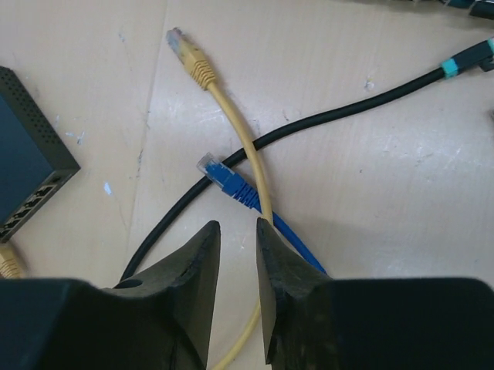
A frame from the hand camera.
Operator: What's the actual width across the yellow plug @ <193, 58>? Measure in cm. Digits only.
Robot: 1.4
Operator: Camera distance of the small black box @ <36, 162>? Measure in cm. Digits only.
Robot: 20.8
